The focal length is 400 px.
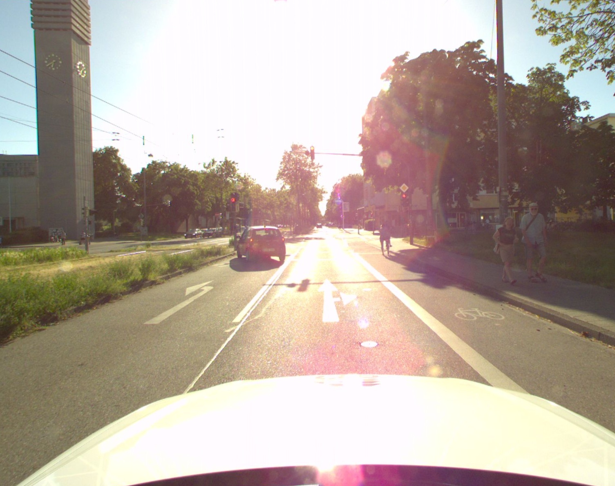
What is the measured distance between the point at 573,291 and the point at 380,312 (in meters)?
3.97

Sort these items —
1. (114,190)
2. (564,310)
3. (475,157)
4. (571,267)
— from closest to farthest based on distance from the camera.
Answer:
(564,310), (571,267), (475,157), (114,190)

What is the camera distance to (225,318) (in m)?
6.83

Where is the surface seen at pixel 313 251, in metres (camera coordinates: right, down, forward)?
(0.43, 0.46, 21.60)

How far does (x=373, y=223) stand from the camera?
53.0 m

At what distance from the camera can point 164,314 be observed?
287 inches

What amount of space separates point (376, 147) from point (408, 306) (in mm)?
20027

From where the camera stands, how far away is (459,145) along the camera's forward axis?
2214cm

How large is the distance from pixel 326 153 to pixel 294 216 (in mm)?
36755

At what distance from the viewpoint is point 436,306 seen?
722 centimetres

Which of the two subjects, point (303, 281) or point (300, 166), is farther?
point (300, 166)

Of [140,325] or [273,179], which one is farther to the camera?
[273,179]

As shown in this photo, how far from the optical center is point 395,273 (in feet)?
40.1

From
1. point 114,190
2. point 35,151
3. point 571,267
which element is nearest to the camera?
point 571,267

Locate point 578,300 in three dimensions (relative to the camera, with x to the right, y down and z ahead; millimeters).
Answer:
(4776, 994, 6596)

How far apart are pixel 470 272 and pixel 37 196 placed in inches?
3255

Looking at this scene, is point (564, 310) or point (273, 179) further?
point (273, 179)

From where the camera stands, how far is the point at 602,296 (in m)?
6.68

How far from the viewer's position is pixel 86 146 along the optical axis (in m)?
63.7

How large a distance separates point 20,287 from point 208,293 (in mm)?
3561

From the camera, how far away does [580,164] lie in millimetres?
20885

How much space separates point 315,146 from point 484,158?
10.4 metres

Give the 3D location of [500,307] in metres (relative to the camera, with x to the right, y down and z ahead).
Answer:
(3.51, 1.15, 6.93)
